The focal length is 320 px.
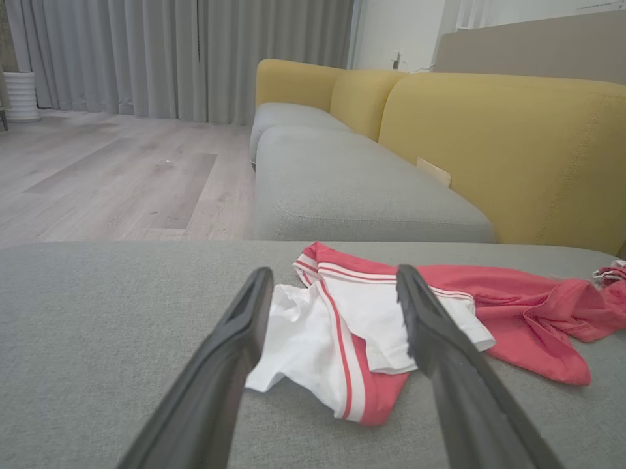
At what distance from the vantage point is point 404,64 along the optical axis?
81.02 inches

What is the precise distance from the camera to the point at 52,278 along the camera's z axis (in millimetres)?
335

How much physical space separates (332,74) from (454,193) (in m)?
2.141

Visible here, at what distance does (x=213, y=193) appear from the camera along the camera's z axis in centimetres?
161.6

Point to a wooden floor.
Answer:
(77, 175)

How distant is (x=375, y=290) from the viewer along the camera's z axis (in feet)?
0.996

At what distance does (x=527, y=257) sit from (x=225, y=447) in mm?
558

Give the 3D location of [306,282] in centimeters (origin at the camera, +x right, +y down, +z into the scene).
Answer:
(-0.7, 5.3, 35.0)

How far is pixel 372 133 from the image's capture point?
1.707 m

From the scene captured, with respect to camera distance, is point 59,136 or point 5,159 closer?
point 5,159

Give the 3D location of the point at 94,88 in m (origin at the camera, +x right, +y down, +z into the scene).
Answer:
(-2.115, -1.424, 3.212)

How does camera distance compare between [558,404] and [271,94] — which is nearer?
[558,404]

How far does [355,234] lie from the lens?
0.663m

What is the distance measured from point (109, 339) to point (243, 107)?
359.7 centimetres

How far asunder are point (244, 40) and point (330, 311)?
362.0 centimetres

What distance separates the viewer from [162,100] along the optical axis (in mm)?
3340

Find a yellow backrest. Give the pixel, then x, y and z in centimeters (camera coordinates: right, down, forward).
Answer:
(522, 144), at (50.3, -21.8, 73.4)

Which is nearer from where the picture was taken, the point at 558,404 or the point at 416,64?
the point at 558,404

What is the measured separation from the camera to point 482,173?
862 mm
